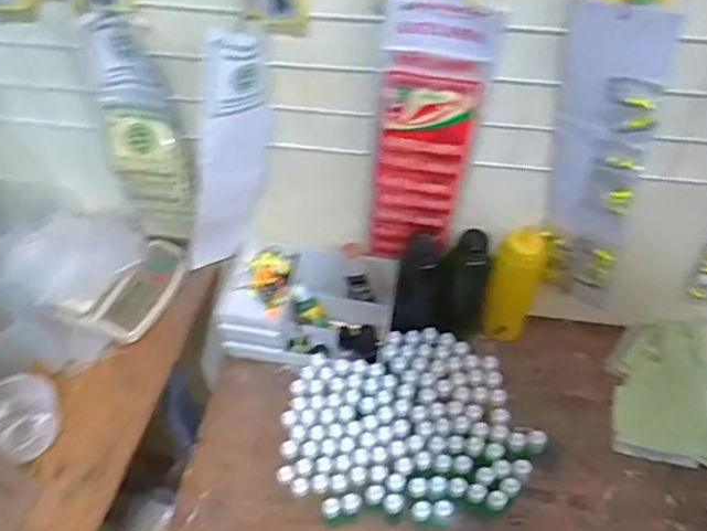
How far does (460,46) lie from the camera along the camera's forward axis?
25.45 inches

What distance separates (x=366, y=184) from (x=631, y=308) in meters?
0.402

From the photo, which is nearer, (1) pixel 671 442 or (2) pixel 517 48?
(2) pixel 517 48

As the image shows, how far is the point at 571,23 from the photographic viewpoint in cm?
63.1

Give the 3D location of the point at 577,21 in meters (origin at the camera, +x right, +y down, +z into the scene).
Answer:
(0.215, -0.235, 0.628)

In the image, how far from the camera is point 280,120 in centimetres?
77.4

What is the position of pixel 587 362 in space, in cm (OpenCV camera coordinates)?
(32.8, 13.7, 91.5)

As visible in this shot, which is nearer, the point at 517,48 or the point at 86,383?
the point at 517,48

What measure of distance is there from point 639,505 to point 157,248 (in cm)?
70.2

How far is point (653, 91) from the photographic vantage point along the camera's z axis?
636 millimetres

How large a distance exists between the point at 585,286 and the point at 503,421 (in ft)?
0.665

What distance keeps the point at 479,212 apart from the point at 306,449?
36.8 cm

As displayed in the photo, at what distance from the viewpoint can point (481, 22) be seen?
621mm

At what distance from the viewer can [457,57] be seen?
656 mm

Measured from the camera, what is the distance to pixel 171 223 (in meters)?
0.858

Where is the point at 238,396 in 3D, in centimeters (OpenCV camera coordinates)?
(-16.2, 18.4, 89.4)

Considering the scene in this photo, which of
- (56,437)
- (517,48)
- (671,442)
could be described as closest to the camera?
(517,48)

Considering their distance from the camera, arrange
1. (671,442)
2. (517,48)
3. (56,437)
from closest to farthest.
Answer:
1. (517,48)
2. (56,437)
3. (671,442)

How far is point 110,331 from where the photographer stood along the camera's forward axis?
0.820 m

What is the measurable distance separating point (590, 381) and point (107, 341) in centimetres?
65.1

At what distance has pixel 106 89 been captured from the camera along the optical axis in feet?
2.423

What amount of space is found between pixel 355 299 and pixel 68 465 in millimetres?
430
